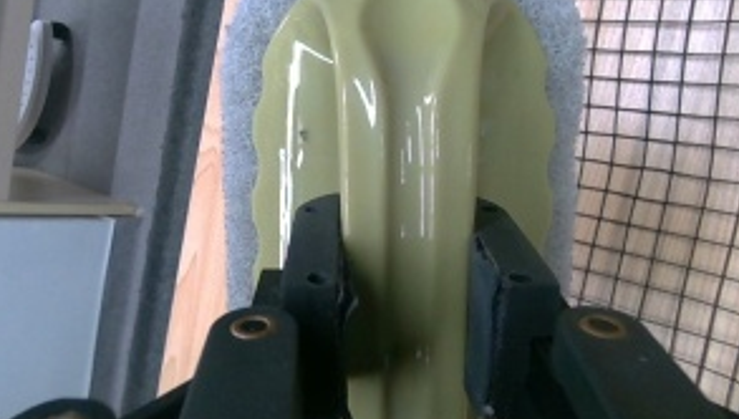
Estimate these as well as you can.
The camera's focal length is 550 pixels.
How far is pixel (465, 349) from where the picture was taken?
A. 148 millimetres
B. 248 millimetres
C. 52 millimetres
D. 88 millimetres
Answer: D. 88 millimetres
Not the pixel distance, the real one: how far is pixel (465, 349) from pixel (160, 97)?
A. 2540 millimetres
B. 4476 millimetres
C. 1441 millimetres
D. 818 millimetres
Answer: C. 1441 millimetres
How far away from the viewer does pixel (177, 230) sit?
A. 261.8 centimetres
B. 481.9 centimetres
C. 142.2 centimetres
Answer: C. 142.2 centimetres
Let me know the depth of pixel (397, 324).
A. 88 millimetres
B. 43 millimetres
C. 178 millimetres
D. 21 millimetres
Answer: A. 88 millimetres
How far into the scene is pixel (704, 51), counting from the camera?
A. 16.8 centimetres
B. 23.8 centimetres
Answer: B. 23.8 centimetres
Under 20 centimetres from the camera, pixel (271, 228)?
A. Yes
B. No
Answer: A. Yes
